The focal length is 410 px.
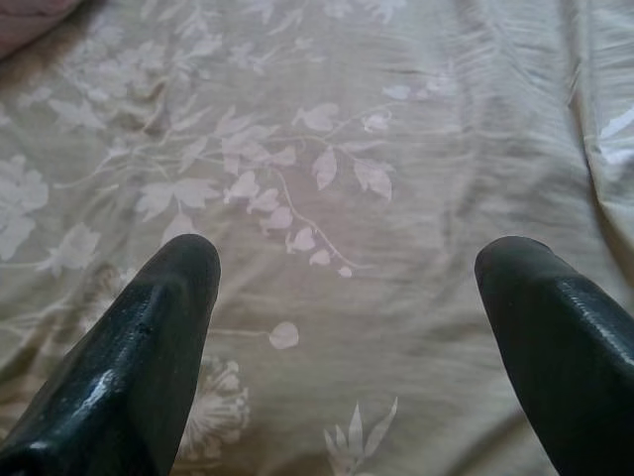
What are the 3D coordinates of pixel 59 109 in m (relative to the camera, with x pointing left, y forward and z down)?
(0.254, 0.389, -0.126)

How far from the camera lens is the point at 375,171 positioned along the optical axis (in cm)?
33.2

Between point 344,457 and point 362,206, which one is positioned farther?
point 362,206

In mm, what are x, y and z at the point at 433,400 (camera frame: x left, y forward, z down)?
(-78, 271, 111)

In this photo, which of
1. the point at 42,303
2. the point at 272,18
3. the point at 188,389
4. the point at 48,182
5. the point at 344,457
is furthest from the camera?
the point at 272,18

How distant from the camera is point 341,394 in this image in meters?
0.28

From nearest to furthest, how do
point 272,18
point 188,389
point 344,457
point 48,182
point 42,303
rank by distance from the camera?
point 188,389
point 344,457
point 42,303
point 48,182
point 272,18

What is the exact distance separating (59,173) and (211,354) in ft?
0.74

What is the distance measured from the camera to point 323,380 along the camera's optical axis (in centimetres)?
28.2

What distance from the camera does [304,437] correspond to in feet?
0.91

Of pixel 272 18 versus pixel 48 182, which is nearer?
pixel 48 182

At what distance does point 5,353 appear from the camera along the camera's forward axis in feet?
1.01

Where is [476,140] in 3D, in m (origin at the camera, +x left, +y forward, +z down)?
(-0.131, 0.329, -0.081)

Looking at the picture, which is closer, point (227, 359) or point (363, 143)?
point (227, 359)

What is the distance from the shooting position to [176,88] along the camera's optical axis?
0.39 meters

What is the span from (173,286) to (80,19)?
0.48m

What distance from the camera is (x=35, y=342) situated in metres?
0.31

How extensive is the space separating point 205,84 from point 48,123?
0.16m

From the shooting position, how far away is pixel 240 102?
1.227 ft

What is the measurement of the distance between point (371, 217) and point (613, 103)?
226mm

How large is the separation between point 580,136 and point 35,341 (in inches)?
18.24

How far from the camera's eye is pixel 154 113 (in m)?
0.38

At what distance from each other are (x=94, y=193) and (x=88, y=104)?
0.336 ft
